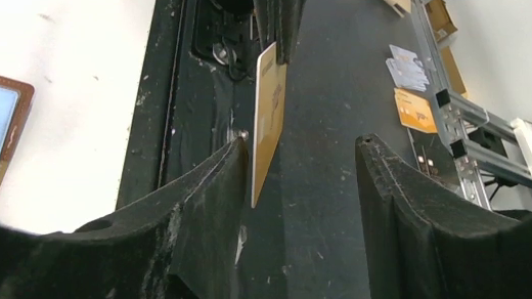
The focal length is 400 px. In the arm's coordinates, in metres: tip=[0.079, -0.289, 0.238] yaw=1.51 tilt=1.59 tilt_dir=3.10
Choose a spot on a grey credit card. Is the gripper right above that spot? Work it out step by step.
Grey credit card: at (3, 97)
Going straight down, the gripper lands at: (113, 281)
Error right in the image ~ -0.114 m
Error up in the image ~ 0.091 m
Image right, in the arm's axes = (cos(yaw), sin(yaw)) = (cos(1.51), sin(1.51)) = (0.061, 0.998)
Image up, in the arm's axes = (-sin(yaw), cos(yaw)) = (-0.998, 0.061)
Move = error right * image right + error up * image up = -0.114 * (0.061, 0.998) + 0.091 * (-0.998, 0.061) = (-0.098, -0.108) m
Target = tip + move = (0.079, -0.289) + (-0.098, -0.108) = (-0.019, -0.397) m
Length of the move = sqrt((-0.098)**2 + (-0.108)**2) = 0.146 m
Lined up (within 0.02 m)? 0.146 >= 0.02, so no
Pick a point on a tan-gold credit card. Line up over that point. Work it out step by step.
Tan-gold credit card: at (271, 74)
Going straight down, the gripper lands at: (113, 281)
Error right in the image ~ -0.018 m, ignoring height (the point only appears right of the landing spot because of the viewpoint)
Error up in the image ~ 0.022 m
Image right, in the arm's axes = (cos(yaw), sin(yaw)) = (cos(1.51), sin(1.51)) = (0.061, 0.998)
Image up, in the arm's axes = (-sin(yaw), cos(yaw)) = (-0.998, 0.061)
Move = error right * image right + error up * image up = -0.018 * (0.061, 0.998) + 0.022 * (-0.998, 0.061) = (-0.023, -0.017) m
Target = tip + move = (0.079, -0.289) + (-0.023, -0.017) = (0.056, -0.306) m
Length of the move = sqrt((-0.023)**2 + (-0.017)**2) = 0.029 m
Lined up before the move (within 0.02 m)? 0.029 >= 0.02, so no
